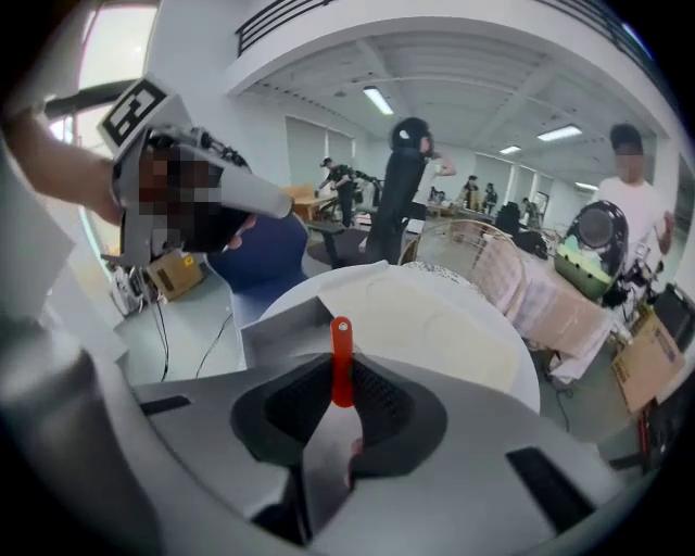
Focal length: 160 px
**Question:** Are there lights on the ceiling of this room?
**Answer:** Yes, there are.

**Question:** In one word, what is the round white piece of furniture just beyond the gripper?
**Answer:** Table

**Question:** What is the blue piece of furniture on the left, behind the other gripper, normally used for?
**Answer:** Sitting on.

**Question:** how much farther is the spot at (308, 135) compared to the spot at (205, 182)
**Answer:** approximately 112.7 inches

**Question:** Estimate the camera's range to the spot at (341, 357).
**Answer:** approximately 4.2 inches

